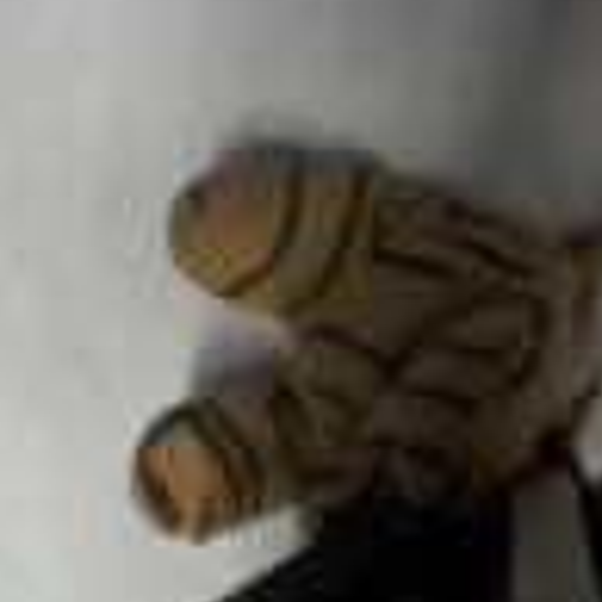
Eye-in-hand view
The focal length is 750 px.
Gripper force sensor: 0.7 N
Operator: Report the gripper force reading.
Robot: 0.7 N
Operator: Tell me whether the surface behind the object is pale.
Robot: Yes, the surface behind it is a pale grey-white.
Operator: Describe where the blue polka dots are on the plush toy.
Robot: The plush toy has no blue polka dots; it is tan with dark stripes.
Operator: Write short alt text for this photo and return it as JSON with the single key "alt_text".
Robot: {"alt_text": "Blurry close-up of a tan plush toy with dark stripes against a pale grey surface, with a dark gripper part at the bottom edge."}
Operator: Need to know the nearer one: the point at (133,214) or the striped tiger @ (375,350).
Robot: striped tiger @ (375,350)
